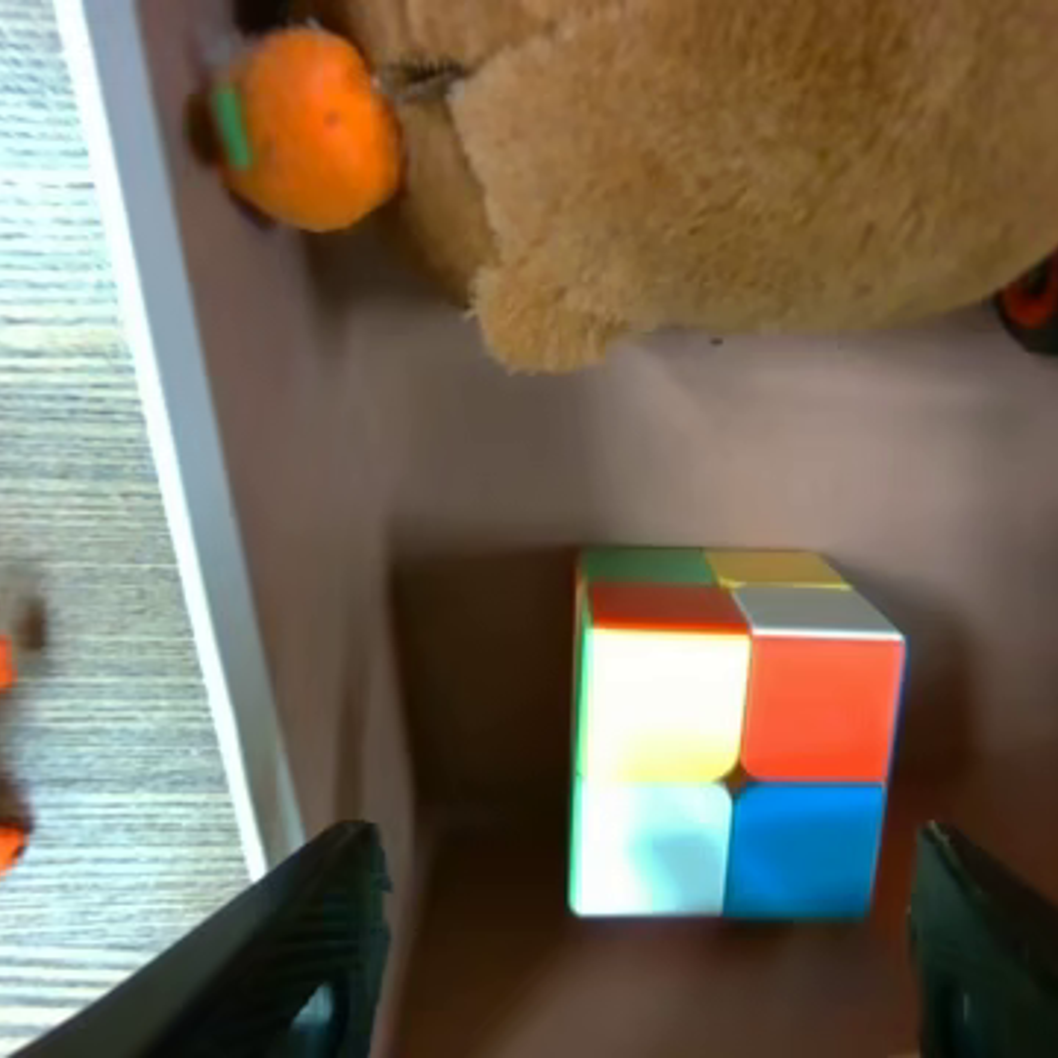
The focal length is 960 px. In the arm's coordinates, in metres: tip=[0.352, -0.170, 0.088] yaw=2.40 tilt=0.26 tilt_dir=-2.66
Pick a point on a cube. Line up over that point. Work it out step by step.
Cube: at (742, 656)
Going straight down, the gripper lands at: (617, 682)
Error right in the image ≈ 0.019 m
Error up in the image ≈ 0.004 m
Image right, in the arm's axes = (cos(yaw), sin(yaw)) = (cos(2.40), sin(2.40)) = (-0.737, 0.675)
Image up, in the arm's axes = (-sin(yaw), cos(yaw)) = (-0.675, -0.737)
Move = error right × image right + error up × image up = 0.019 × (-0.737, 0.675) + 0.004 × (-0.675, -0.737) = (-0.017, 0.010) m
New position = tip + move = (0.352, -0.170) + (-0.017, 0.010) = (0.335, -0.160) m
Length of the move = √((-0.017)² + 0.010²) = 0.01972 m
Already lined up (within 0.02 m)? 0.01972 < 0.02, so yes
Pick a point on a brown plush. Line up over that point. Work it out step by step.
Brown plush: at (706, 163)
Going straight down, the gripper lands at: (617, 682)
Error right in the image ≈ 0.009 m
Error up in the image ≈ 0.070 m
Image right, in the arm's axes = (cos(yaw), sin(yaw)) = (cos(2.40), sin(2.40)) = (-0.737, 0.675)
Image up, in the arm's axes = (-sin(yaw), cos(yaw)) = (-0.675, -0.737)
Move = error right × image right + error up × image up = 0.009 × (-0.737, 0.675) + 0.070 × (-0.675, -0.737) = (-0.054, -0.046) m
New position = tip + move = (0.352, -0.170) + (-0.054, -0.046) = (0.298, -0.216) m
Length of the move = √((-0.054)² + (-0.046)²) = 0.071 m
Already lined up (within 0.02 m)? 0.071 ≥ 0.02, so no
